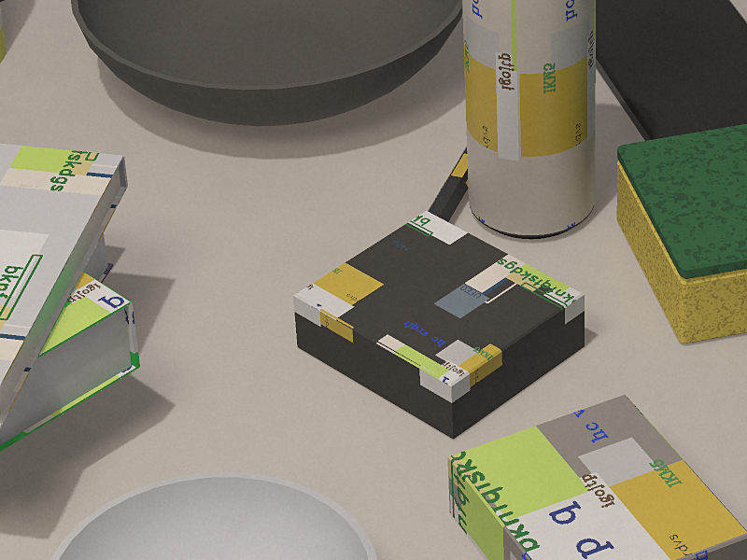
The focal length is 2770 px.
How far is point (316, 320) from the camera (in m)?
1.08
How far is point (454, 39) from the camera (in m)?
1.28
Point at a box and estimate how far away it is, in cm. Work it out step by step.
Pixel: (440, 323)
Edges: (343, 263), (538, 378)
Size in pixels = sqrt((538 - 343)^2 + (378 - 263)^2) = 226 px
Actual size ≈ 9.1 cm
Distance = focal length * actual size / size in pixels = 2770 * 9.1 / 226 = 111.5 cm
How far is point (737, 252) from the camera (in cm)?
107.2
